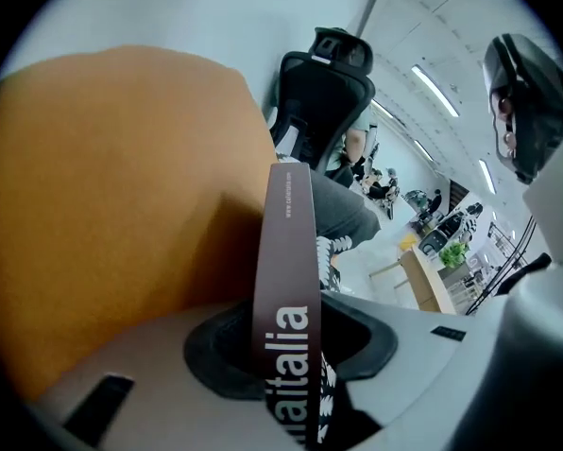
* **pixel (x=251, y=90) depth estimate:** 534 mm
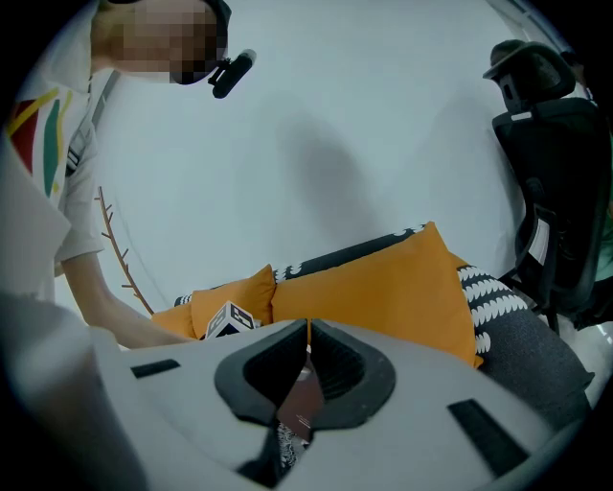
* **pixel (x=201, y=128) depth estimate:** 413 mm
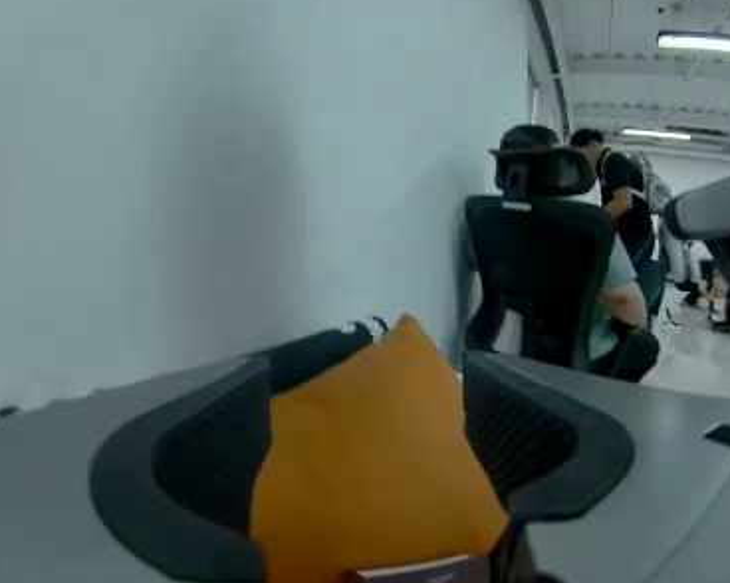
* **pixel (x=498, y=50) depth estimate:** 1111 mm
